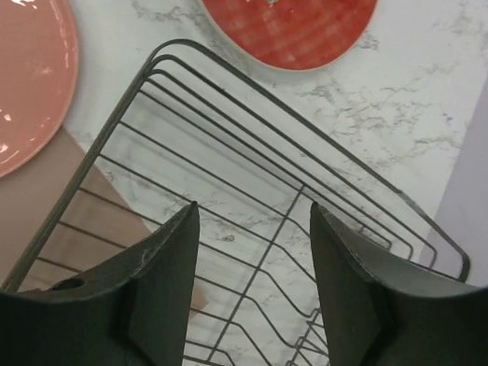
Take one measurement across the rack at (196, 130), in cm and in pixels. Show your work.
Real size: about 28.6 cm
Edge pixels: (184, 359), (327, 136)
Apparent size = sqrt((327 - 184)^2 + (359 - 136)^2) = 265 px
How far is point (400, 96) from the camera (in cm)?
46.4
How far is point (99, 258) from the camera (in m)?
0.32
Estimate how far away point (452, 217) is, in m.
0.52
